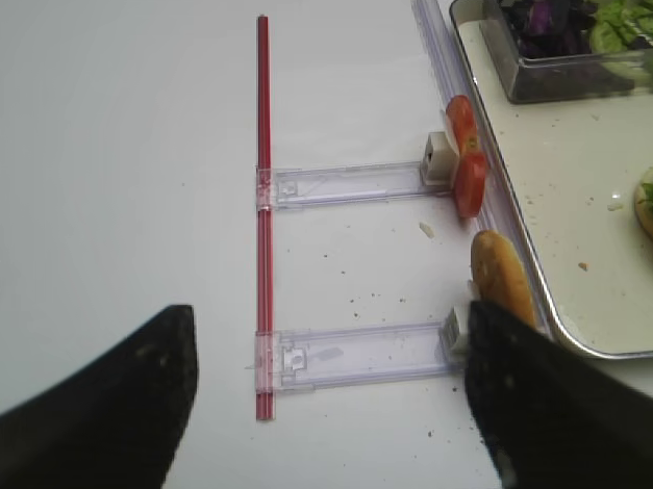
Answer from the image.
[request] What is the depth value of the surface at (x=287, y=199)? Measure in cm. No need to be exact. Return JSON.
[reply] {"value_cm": 39}
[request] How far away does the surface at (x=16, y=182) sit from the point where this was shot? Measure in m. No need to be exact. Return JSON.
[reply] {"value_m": 0.40}
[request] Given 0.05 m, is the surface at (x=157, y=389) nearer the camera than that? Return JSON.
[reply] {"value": false}
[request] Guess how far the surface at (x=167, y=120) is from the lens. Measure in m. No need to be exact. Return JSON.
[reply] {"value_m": 0.43}
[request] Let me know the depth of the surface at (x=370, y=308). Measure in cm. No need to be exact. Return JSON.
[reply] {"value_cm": 35}
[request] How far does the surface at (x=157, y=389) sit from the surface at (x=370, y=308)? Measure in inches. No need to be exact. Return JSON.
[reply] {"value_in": 10}
